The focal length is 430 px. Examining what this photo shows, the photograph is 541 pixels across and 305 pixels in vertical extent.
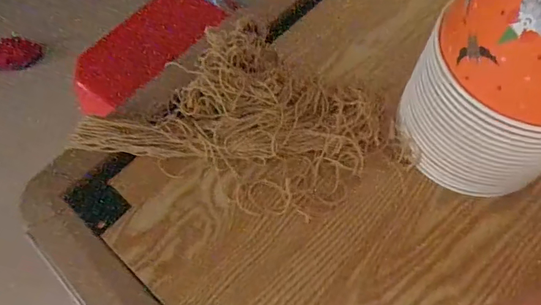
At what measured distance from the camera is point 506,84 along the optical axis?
1.045ft

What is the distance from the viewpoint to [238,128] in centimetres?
45.9

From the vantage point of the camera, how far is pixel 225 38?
500 millimetres

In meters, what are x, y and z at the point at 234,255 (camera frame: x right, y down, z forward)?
(-0.036, 0.100, 0.423)

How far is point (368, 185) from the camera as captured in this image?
1.478 ft

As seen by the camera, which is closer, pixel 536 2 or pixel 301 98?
pixel 536 2

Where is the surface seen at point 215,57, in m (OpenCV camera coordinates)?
(-0.060, -0.104, 0.475)

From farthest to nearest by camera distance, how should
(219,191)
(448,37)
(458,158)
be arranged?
(219,191) → (458,158) → (448,37)

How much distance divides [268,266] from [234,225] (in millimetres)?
53

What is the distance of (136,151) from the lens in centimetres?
45.8

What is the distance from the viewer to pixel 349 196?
1.466 ft

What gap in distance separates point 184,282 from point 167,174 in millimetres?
111

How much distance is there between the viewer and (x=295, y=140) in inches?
18.00

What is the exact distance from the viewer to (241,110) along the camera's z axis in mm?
464

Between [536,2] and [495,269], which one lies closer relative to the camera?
[536,2]

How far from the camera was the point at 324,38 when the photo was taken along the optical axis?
53.9cm

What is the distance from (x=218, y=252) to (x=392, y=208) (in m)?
0.183

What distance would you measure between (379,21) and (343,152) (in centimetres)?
20.1

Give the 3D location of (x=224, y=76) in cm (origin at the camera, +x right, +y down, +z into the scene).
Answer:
(-5.0, -8.2, 47.0)

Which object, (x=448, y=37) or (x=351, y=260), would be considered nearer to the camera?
(x=448, y=37)

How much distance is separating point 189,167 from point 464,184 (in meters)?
0.275

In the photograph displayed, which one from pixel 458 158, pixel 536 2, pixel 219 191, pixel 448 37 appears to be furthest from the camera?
pixel 219 191

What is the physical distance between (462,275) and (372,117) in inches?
7.14
